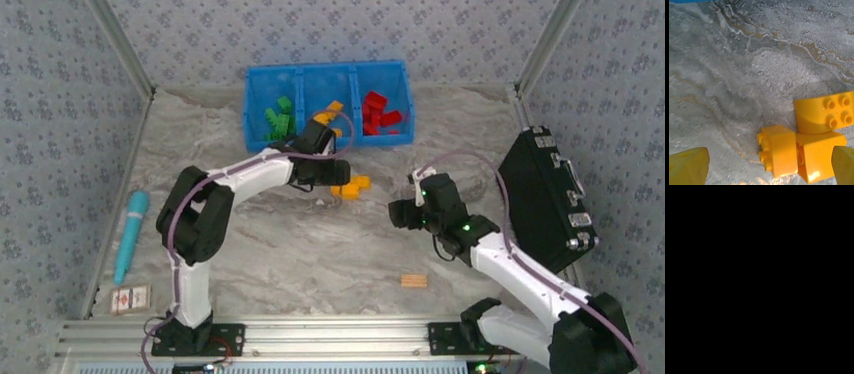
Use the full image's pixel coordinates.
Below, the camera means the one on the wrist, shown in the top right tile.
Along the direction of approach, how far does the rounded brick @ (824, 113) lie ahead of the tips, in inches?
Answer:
1.9 in
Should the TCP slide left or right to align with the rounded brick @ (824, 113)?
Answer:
Right
